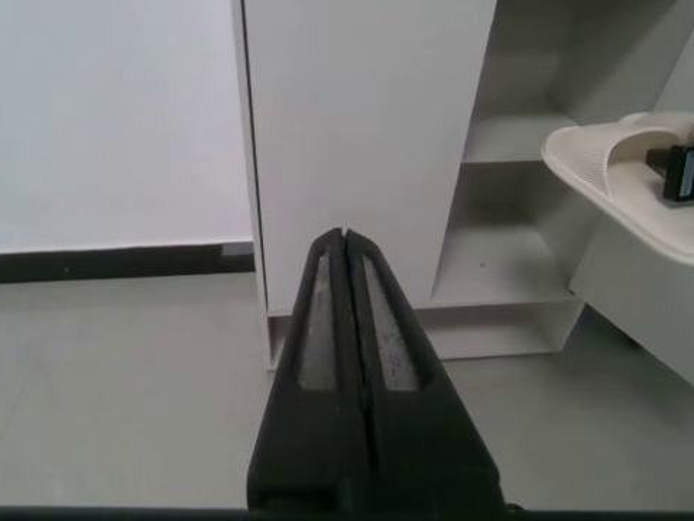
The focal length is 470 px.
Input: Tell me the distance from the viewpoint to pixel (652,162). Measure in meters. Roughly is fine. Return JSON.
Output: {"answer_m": 0.36}
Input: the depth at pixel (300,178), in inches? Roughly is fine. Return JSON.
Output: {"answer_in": 18}
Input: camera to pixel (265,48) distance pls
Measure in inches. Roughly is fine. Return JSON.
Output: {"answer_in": 15}
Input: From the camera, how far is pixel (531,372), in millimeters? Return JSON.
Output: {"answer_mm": 708}
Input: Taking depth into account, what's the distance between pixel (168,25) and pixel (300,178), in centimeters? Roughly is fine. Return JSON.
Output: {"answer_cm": 29}
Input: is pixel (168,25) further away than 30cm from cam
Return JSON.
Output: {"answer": true}
